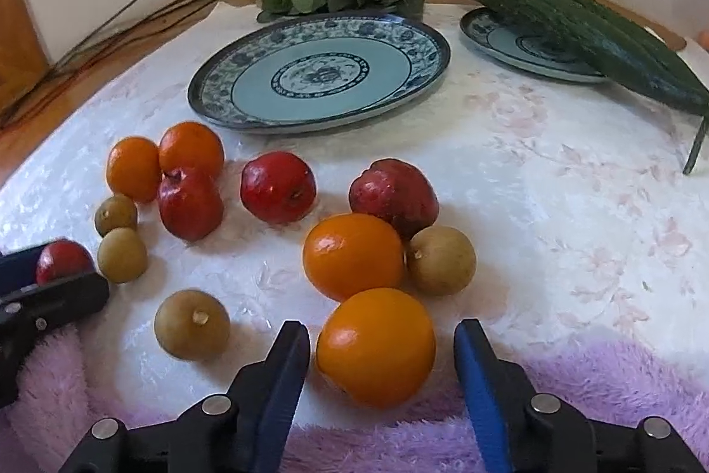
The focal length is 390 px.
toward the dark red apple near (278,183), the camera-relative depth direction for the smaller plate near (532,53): closer
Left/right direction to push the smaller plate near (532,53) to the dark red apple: left.
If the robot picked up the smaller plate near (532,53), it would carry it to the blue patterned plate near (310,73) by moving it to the left in the frame.
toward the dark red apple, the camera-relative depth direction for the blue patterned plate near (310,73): closer
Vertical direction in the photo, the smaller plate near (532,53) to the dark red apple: down.
